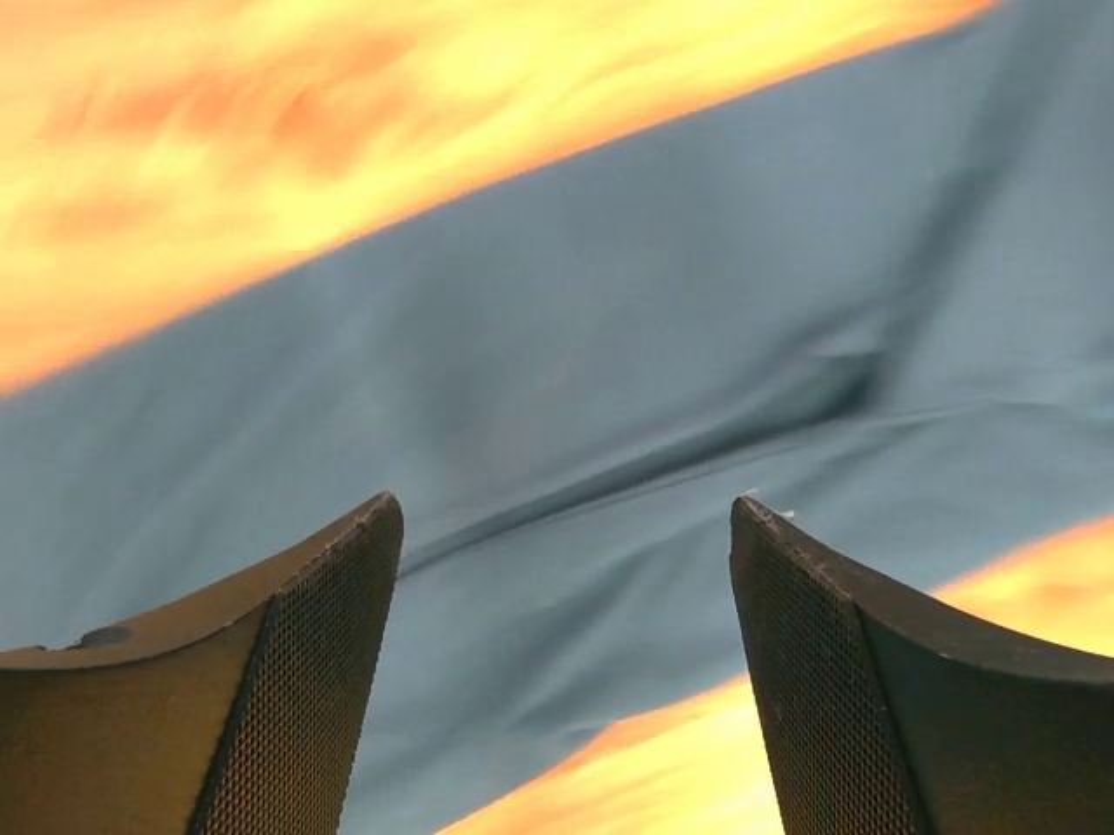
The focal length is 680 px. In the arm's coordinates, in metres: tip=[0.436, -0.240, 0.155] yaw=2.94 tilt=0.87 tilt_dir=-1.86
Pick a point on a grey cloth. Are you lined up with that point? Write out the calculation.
Grey cloth: pixel (822, 294)
Spot straight below the gripper: (534, 472)
Gap right in the image ≈ 0.125 m
Gap up in the image ≈ 0.077 m
Image right, in the arm's axes = (cos(yaw), sin(yaw)) = (cos(2.94), sin(2.94)) = (-0.980, 0.200)
Image up, in the arm's axes = (-sin(yaw), cos(yaw)) = (-0.200, -0.980)
Move = gap right × image right + gap up × image up = 0.125 × (-0.980, 0.200) + 0.077 × (-0.200, -0.980) = (-0.138, -0.050) m
Goal = tip + move = (0.436, -0.240) + (-0.138, -0.050) = (0.298, -0.290) m
Distance to move = √((-0.138)² + (-0.050)²) = 0.147 m
Lined up (within 0.02 m)? 0.147 ≥ 0.02, so no
